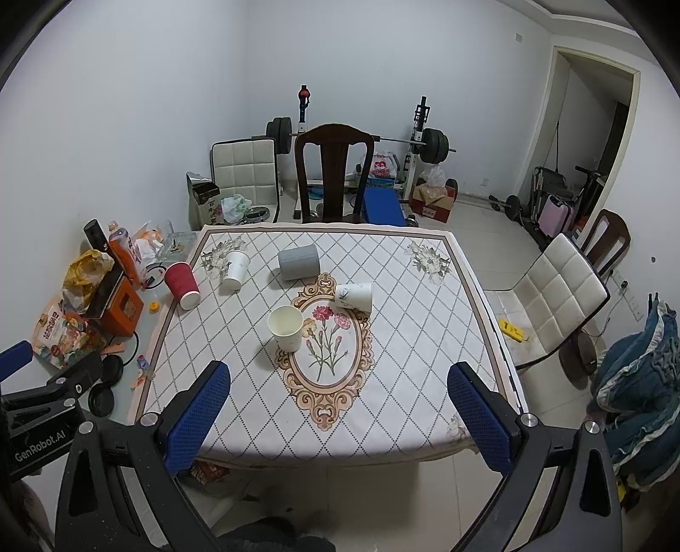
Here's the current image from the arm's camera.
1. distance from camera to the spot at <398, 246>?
about 79.7 centimetres
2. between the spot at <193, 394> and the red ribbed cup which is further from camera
the red ribbed cup
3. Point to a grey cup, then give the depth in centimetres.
<298, 263>, 62.9 centimetres
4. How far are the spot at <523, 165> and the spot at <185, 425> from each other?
about 338.4 centimetres
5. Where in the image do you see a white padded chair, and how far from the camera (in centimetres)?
<560, 288>, 80.8 centimetres
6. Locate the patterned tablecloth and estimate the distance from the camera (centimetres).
<403, 382>, 50.4 centimetres
